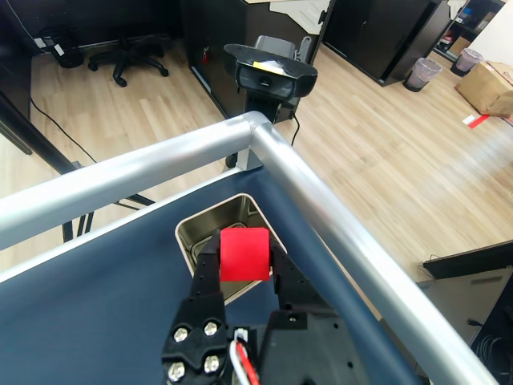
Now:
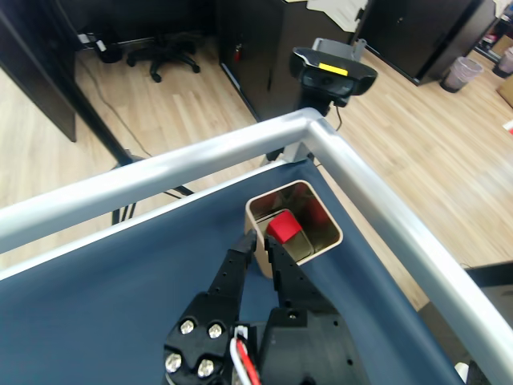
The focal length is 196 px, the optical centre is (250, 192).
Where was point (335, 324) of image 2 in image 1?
on the gripper
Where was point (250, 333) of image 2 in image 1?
on the gripper
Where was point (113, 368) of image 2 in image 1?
out of view
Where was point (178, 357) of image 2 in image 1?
on the gripper
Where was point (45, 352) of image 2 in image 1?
out of view
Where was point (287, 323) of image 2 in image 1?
on the gripper
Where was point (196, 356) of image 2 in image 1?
on the gripper
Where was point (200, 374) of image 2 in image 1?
on the gripper
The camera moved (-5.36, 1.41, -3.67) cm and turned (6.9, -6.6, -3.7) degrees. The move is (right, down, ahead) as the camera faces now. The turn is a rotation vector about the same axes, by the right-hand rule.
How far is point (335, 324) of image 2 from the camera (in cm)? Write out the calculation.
Match in image 1: it moves with the camera, so can't triangulate
Depth by eye ≈ 7.9 cm
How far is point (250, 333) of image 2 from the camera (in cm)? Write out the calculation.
Match in image 1: it moves with the camera, so can't triangulate
Depth by eye ≈ 8.0 cm
